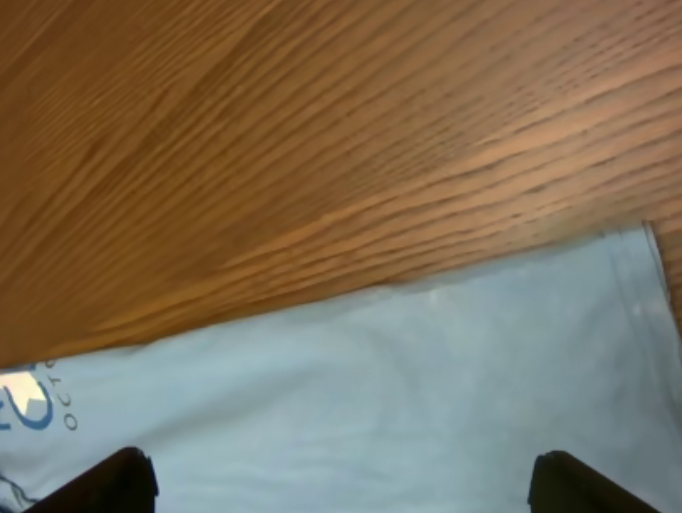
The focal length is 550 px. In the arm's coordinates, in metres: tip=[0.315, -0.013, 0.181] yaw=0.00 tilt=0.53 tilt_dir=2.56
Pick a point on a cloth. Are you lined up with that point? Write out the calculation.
Cloth: at (343, 421)
Going straight down, the gripper lands at: (515, 301)
Offset right in the picture: about -0.092 m
Offset up in the picture: about -0.078 m
Picture right, in the arm's axes = (cos(yaw), sin(yaw)) = (cos(0.00), sin(0.00)) = (1.000, 0.000)
Picture up, in the arm's axes = (-sin(yaw), cos(yaw)) = (0.000, 1.000)
Move = offset right * picture right + offset up * picture up = -0.092 * (1.000, 0.000) + (-0.078) * (0.000, 1.000) = (-0.092, -0.078) m
New position = tip + move = (0.315, -0.013) + (-0.092, -0.078) = (0.223, -0.091) m
Distance to move = sqrt((-0.092)^2 + (-0.078)^2) = 0.121 m
Lined up (within 0.02 m)? 0.121 >= 0.02, so no
